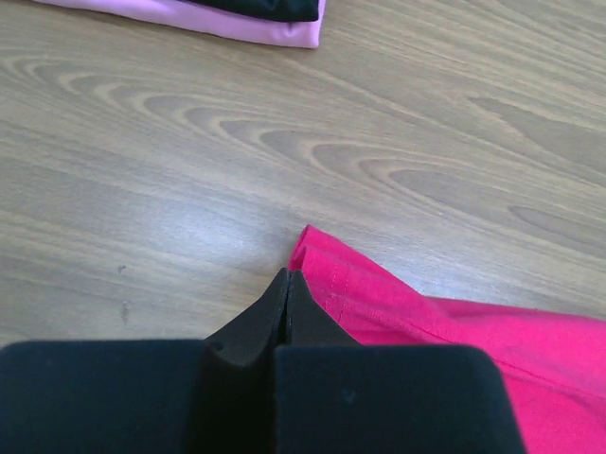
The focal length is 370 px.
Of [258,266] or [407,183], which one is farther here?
[407,183]

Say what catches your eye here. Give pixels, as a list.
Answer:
- black t-shirt (257, 8)

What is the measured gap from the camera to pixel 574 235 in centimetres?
27.9

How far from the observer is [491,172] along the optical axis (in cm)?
27.3

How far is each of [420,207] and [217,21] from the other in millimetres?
180

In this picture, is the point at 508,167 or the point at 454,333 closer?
the point at 454,333

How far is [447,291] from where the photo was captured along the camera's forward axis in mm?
257

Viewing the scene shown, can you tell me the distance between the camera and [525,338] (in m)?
0.249

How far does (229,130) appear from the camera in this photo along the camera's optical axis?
9.58 inches

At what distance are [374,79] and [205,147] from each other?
0.128 m

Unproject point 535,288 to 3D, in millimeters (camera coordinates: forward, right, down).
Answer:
(269, 169, 41)

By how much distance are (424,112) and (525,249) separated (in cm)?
12.5

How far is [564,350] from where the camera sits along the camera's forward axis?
0.253 meters

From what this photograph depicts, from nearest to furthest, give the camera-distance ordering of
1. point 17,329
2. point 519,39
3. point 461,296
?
point 17,329 < point 461,296 < point 519,39

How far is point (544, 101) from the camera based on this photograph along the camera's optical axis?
28.7 centimetres

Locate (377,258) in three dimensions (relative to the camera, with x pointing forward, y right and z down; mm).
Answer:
(251, 49, 18)

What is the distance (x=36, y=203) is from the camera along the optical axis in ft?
0.720

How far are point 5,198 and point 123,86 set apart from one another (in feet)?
0.319
